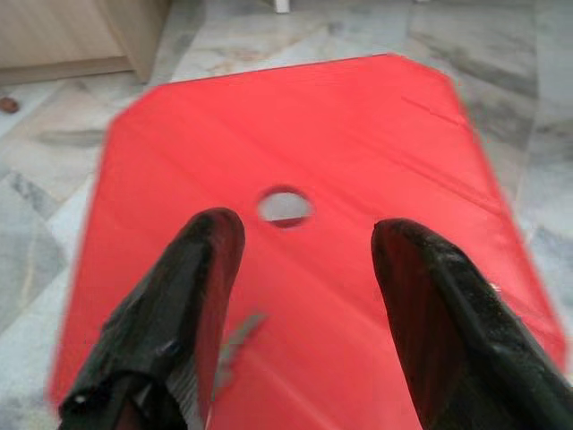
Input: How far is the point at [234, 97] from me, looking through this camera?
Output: 27.5 cm
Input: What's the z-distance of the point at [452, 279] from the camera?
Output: 6.4 cm
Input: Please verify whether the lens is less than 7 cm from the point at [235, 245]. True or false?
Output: False
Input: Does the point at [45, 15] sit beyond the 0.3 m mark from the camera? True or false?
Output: True
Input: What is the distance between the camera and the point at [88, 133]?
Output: 86.4 cm
